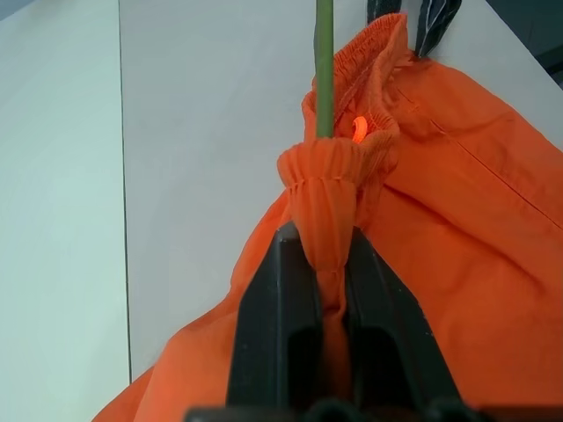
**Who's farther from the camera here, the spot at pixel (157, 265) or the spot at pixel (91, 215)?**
The spot at pixel (91, 215) is further.

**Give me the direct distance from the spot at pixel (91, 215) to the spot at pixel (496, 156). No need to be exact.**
About 0.35 metres, straight-line.

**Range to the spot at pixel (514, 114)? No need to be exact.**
It's about 0.20 metres away.

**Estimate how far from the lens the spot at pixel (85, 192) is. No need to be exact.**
Estimated at 0.37 metres.

